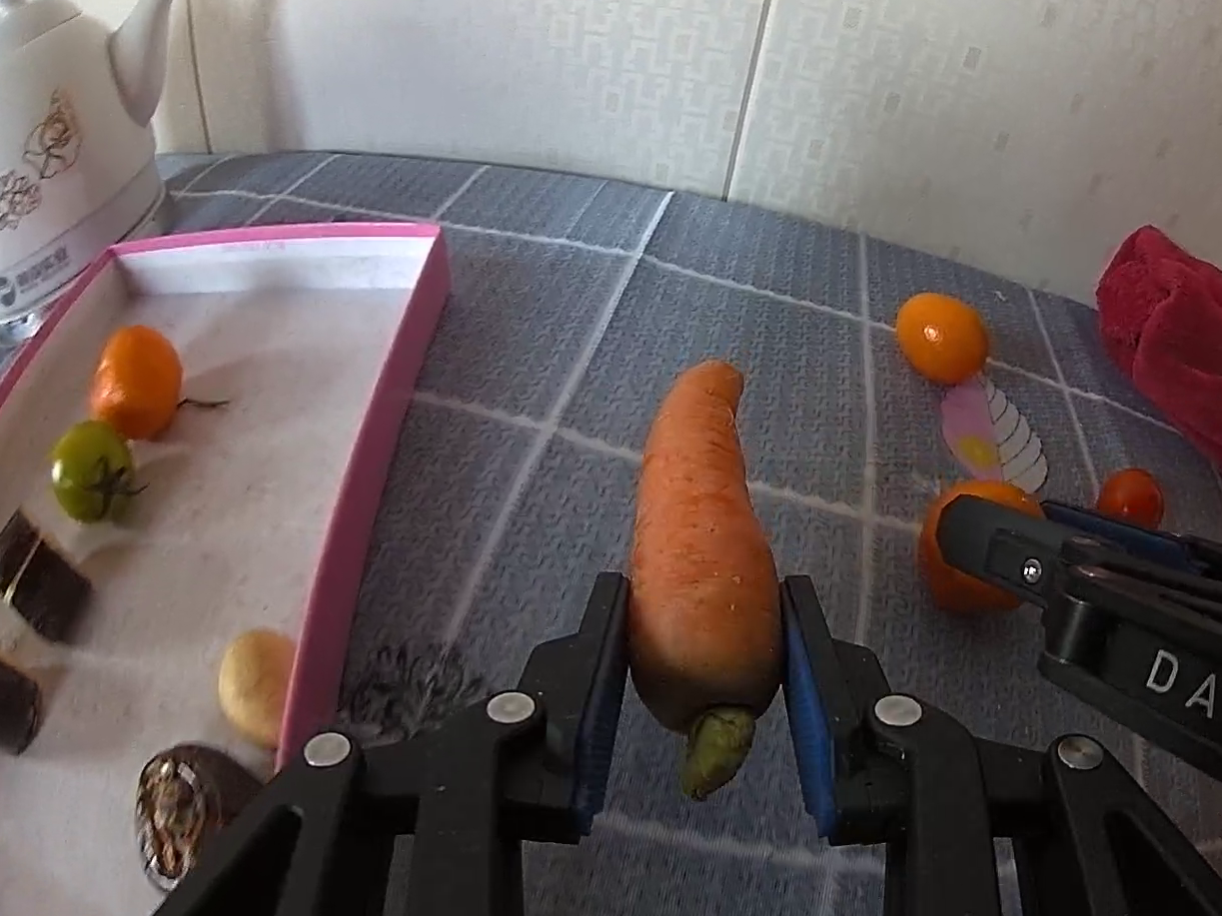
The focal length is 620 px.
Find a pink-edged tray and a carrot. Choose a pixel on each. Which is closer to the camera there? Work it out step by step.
Pink-edged tray: at (303, 326), depth ≈ 20.2 cm
Carrot: at (702, 609), depth ≈ 10.1 cm
Comparison: 10.1 < 20.2
Closer to the camera: carrot
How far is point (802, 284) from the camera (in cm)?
27.1
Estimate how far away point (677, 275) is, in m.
0.258
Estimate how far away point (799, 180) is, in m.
0.310
